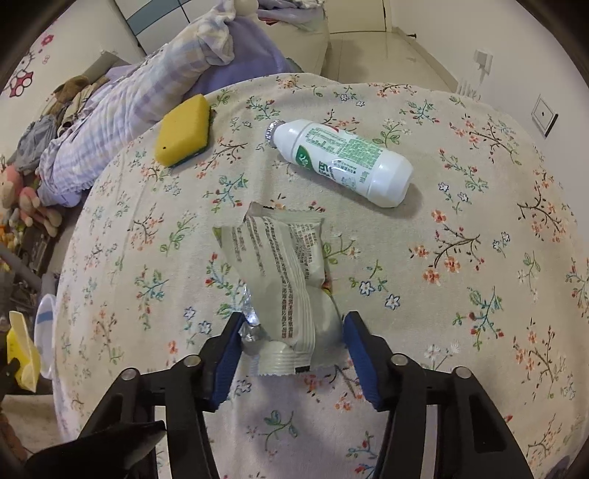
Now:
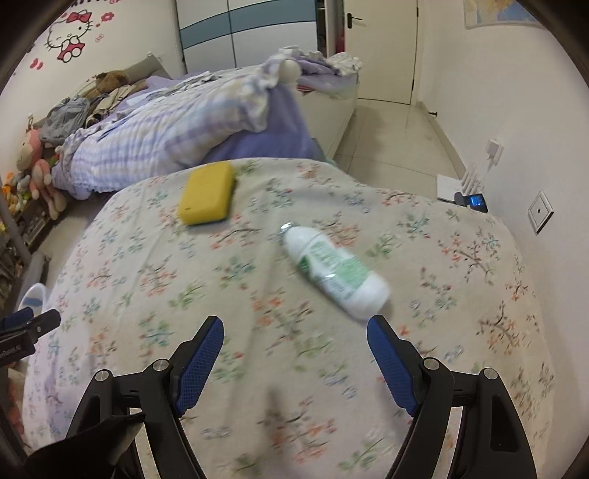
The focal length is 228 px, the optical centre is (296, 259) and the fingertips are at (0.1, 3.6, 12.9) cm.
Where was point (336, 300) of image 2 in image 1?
[351, 187]
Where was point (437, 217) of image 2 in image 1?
[442, 102]
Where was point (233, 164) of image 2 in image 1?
[207, 97]
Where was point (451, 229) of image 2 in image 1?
[460, 112]
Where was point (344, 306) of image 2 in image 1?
[362, 192]
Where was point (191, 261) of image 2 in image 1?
[177, 198]
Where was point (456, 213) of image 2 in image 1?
[460, 100]
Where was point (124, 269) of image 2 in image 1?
[114, 236]
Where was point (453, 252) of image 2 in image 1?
[469, 134]
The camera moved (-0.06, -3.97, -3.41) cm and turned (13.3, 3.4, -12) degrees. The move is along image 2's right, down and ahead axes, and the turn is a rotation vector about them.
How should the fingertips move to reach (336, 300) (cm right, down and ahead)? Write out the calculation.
In image 1: (351, 187)
Lens distortion: too large to triangulate
Depth by eye ≈ 18.8 cm
Right of the camera ≈ 3.4 cm
Down from the camera ≈ 3.5 cm
From the fingertips = (right, down, depth) − fingertips = (3.4, 3.5, 18.8) − (0.1, 3.6, 12.9) = (3.3, -0.1, 5.9) cm
Between the fingers? no
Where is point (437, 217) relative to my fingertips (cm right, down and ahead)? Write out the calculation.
In image 1: (442, 102)
Lens distortion: too large to triangulate
Depth by eye ≈ 24.1 cm
Right of the camera ≈ 17.6 cm
Down from the camera ≈ -5.2 cm
From the fingertips = (right, down, depth) − fingertips = (17.6, -5.2, 24.1) − (0.1, 3.6, 12.9) = (17.5, -8.8, 11.2) cm
Between the fingers? no
